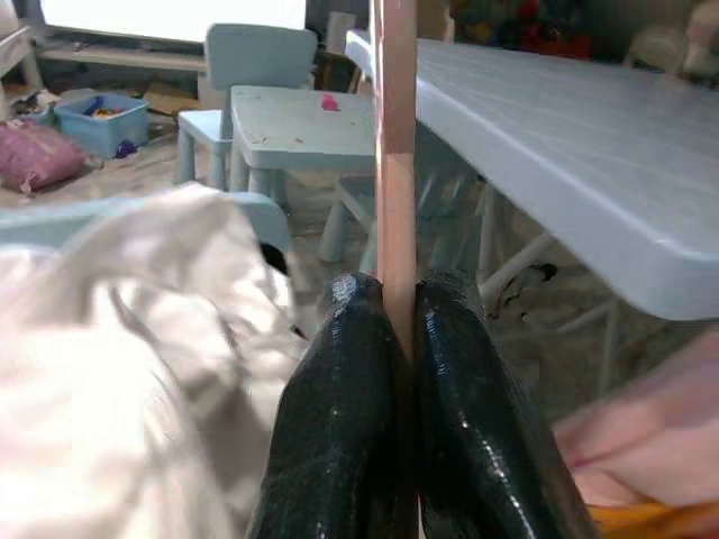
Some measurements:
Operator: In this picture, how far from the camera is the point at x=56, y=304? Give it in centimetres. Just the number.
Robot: 22
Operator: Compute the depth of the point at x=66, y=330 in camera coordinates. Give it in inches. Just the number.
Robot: 8
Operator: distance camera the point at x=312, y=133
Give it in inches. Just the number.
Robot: 44
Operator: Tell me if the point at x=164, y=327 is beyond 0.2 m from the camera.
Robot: Yes
